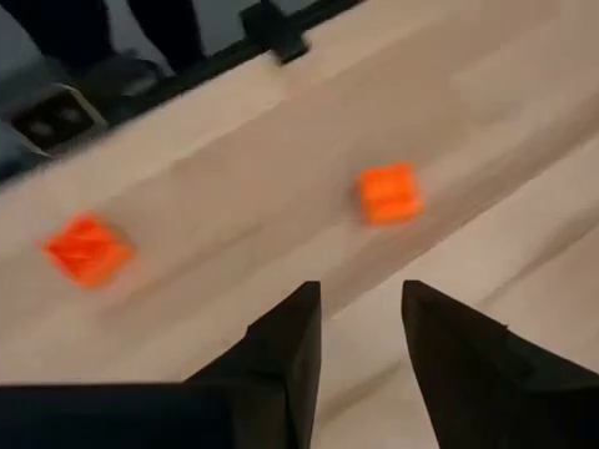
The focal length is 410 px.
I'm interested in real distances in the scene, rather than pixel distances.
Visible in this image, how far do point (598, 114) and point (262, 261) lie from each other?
0.865ft

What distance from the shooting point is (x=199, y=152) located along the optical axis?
0.919 ft

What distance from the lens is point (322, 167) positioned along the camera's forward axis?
0.895 ft

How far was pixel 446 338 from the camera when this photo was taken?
0.243 feet

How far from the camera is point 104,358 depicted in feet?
0.780

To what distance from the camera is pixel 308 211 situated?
0.863ft

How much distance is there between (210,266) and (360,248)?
0.309ft

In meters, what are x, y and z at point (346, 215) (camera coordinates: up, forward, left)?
(0.006, 0.261, -0.031)

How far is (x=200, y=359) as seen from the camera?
0.235 meters

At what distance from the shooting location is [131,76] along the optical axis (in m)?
0.277

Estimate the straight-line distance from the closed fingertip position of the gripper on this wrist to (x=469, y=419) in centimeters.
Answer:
4.6

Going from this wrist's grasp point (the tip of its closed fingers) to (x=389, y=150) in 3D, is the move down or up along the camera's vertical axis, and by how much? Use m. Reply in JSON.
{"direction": "up", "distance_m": 0.070}

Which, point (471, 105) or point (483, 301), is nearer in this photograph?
point (483, 301)

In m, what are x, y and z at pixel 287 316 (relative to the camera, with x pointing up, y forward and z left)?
(-0.018, 0.080, 0.002)

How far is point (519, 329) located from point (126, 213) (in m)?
0.256

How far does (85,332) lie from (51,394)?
0.239m

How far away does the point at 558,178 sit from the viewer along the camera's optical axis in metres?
0.263

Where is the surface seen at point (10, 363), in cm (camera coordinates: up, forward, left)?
(-8.0, 23.9, 16.6)

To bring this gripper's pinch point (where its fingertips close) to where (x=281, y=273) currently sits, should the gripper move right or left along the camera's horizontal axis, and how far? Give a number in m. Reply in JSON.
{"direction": "left", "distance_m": 0.028}

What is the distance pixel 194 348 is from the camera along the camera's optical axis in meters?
0.238

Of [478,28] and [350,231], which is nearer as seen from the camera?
[350,231]

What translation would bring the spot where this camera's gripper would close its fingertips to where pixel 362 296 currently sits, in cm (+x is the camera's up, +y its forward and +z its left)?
(-2.5, 13.5, -2.2)

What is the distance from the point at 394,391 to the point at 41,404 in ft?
0.722

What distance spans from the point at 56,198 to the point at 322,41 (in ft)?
0.718
